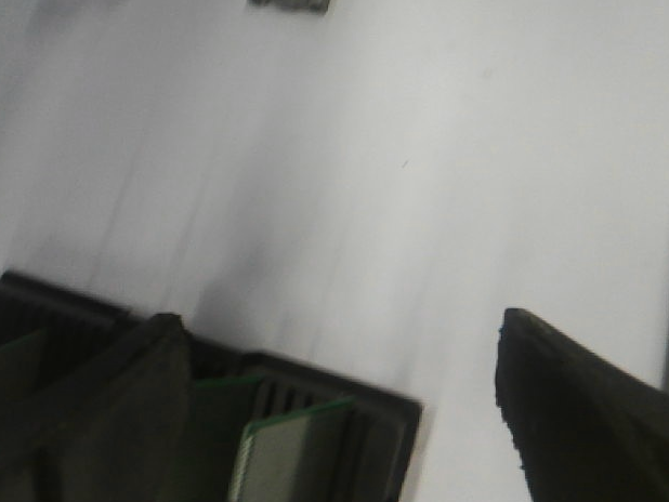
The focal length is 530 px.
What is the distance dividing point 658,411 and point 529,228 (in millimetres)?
224

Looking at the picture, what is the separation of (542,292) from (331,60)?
186 millimetres

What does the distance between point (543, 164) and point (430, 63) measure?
9.1 centimetres

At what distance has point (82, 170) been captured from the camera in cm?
34.9

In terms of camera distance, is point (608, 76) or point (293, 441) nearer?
point (293, 441)

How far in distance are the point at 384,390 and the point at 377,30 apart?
216 millimetres

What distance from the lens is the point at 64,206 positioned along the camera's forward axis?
0.347m

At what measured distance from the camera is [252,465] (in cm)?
19.9

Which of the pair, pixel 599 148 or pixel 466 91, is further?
pixel 466 91

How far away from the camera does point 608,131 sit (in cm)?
28.8

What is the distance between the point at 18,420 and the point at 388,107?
277mm

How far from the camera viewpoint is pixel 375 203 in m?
0.307

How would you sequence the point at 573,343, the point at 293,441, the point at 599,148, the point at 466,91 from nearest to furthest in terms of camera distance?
the point at 573,343
the point at 293,441
the point at 599,148
the point at 466,91

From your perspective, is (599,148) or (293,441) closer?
(293,441)

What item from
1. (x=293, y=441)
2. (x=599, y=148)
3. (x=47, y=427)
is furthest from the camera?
(x=599, y=148)

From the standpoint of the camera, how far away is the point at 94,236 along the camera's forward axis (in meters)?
0.339

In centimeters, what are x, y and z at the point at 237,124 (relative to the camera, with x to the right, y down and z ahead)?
(-6.1, -8.0, 33.3)

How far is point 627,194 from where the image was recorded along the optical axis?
11.04 inches

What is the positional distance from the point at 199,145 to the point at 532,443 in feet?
0.937

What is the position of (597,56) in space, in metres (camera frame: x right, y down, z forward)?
(0.148, -0.110, 0.297)

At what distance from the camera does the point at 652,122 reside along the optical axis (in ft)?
0.934

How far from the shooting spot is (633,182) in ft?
0.921

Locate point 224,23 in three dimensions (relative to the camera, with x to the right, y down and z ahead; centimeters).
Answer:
(-7.3, -15.2, 35.0)
